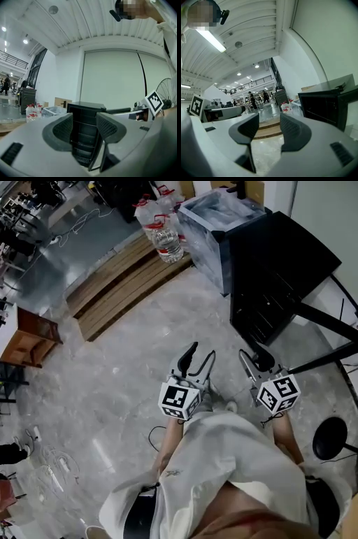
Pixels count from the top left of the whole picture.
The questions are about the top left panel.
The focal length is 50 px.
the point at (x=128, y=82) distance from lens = 1108 millimeters
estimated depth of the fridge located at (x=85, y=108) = 459 millimeters
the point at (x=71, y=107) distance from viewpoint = 496 millimeters
